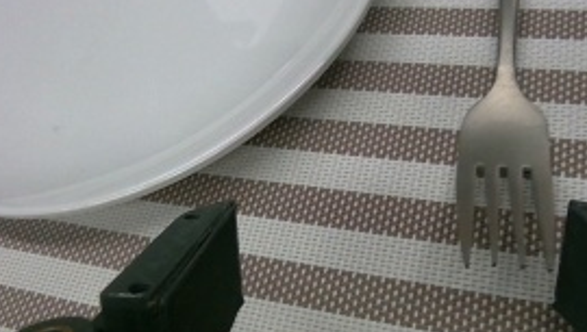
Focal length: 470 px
200 millimetres: is the spot at (290, 265) farther than that from the camera?
a: Yes
b: No
Answer:
b
In this photo, does the spot at (129, 22) lie less than 400 millimetres from the point the shot was taken from?
a: Yes
b: No
Answer:
a
So how far away from us is the spot at (435, 92) in this picture?
a: 138 millimetres
b: 215 millimetres
Answer:
a
depth check: the spot at (370, 283) vs the spot at (194, 90), which is farther
a: the spot at (370, 283)
b: the spot at (194, 90)
Answer:
b
What's the range from the camera to the spot at (577, 74)?
a: 126 millimetres
b: 225 millimetres
c: 403 millimetres
d: 70 millimetres
Answer:
a
Along the viewing direction, how far away is the spot at (509, 16)?
a: 136 millimetres
b: 69 millimetres
Answer:
a
